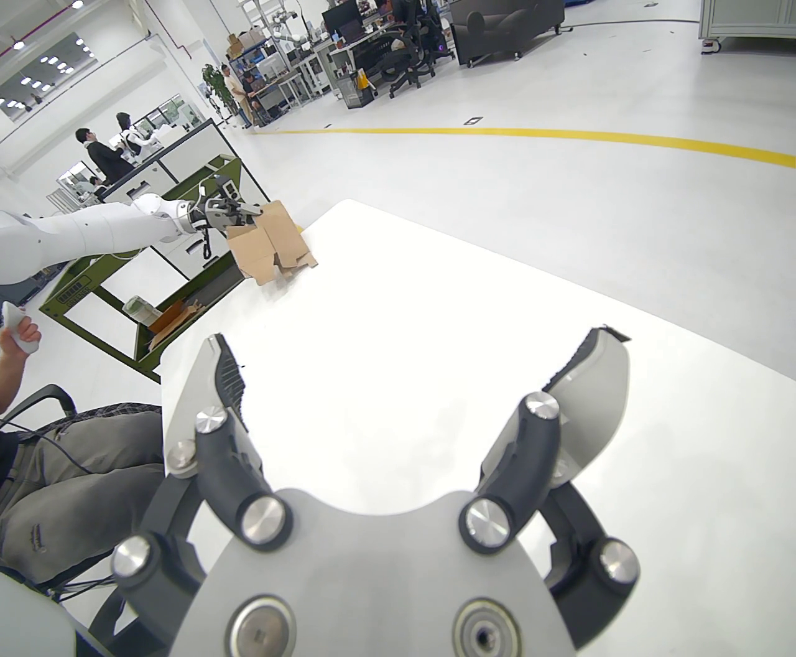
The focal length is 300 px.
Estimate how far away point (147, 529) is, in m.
0.063
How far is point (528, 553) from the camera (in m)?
0.217
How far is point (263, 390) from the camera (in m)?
0.463
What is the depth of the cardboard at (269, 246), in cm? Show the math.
Actual size ≈ 14.7 cm
Endpoints: (238, 263), (299, 230)
Apparent size = √((299 − 238)² + (263 − 230)²) = 69 px
Distance from the camera = focal length × actual size / apparent size = 300 × 14.7 / 69 = 63.9 cm
